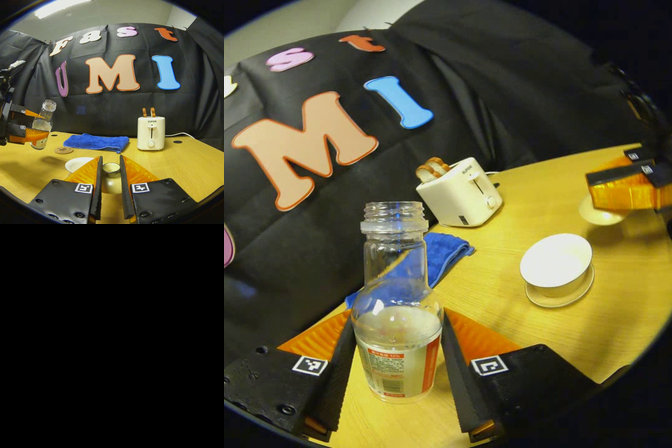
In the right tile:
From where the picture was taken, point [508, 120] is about 73 cm away.
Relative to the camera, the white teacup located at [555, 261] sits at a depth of 22 cm.
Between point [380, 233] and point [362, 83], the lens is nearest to point [380, 233].
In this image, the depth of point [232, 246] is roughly 28 cm.
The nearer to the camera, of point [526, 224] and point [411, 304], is point [411, 304].
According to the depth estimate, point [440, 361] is 20 cm from the camera.
